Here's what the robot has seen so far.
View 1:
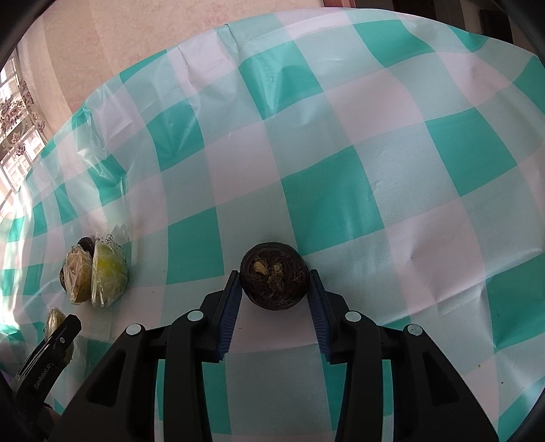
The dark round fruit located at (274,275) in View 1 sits 10.4 centimeters from the camera.
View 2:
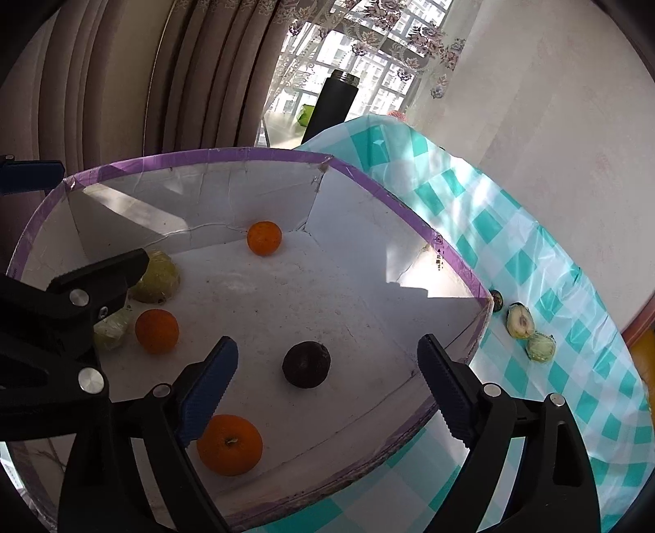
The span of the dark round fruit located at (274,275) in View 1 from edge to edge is 3.7 centimeters.
